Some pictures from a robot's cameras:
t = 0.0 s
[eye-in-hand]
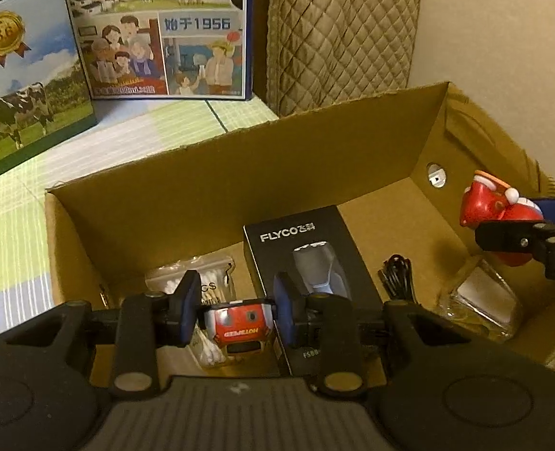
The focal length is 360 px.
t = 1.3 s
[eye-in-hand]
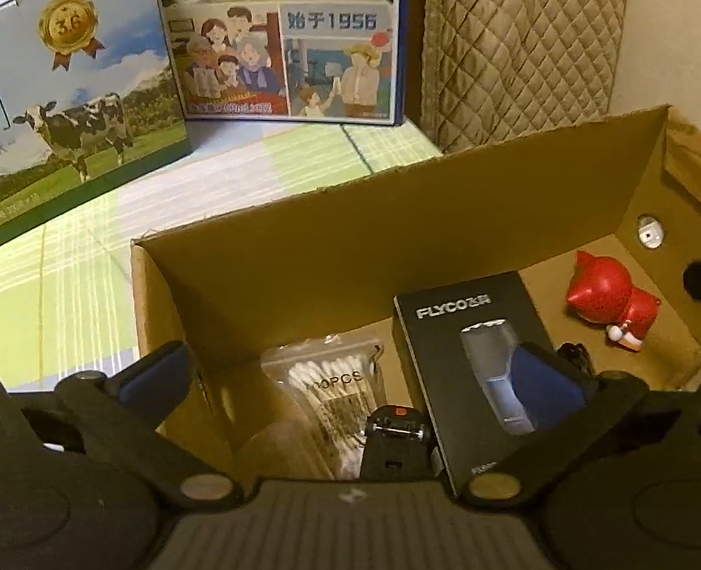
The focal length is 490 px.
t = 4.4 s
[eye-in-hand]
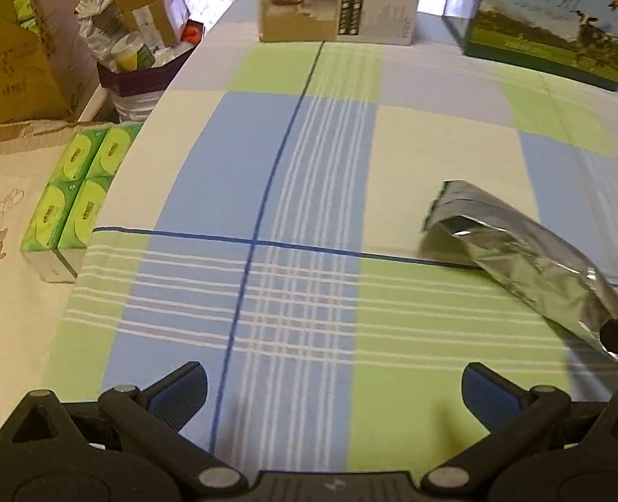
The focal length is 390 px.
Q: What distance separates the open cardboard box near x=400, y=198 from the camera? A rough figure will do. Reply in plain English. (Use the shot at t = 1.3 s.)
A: Looks like 0.24 m.
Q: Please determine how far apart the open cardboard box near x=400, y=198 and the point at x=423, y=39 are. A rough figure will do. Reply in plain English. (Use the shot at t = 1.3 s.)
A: The distance is about 0.34 m.
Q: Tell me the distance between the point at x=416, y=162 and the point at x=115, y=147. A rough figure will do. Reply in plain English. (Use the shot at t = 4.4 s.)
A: About 0.50 m, straight-line.
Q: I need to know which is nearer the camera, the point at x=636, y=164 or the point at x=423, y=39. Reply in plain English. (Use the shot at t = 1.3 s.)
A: The point at x=636, y=164 is nearer.
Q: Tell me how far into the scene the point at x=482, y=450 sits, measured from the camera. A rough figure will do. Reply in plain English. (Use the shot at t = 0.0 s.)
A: It's about 0.04 m away.
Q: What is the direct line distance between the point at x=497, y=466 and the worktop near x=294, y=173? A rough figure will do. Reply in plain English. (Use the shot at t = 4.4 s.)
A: Straight line: 0.26 m.
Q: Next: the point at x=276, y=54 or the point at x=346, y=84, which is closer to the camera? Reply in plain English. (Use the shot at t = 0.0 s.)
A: The point at x=276, y=54, by the look of it.
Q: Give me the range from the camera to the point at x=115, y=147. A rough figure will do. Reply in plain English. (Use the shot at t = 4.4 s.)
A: Looks like 0.58 m.
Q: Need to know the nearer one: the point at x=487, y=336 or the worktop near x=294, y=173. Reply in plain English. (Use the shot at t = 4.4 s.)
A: Pretty sure it's the point at x=487, y=336.
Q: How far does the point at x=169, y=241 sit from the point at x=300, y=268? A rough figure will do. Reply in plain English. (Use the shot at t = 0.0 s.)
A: Close to 0.10 m.
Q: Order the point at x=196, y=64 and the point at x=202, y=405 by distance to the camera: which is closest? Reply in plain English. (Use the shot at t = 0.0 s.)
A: Pretty sure it's the point at x=202, y=405.
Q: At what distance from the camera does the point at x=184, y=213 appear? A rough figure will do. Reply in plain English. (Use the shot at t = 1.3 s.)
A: Close to 0.39 m.
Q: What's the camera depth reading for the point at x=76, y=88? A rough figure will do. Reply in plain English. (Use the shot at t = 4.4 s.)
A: It's roughly 0.83 m from the lens.
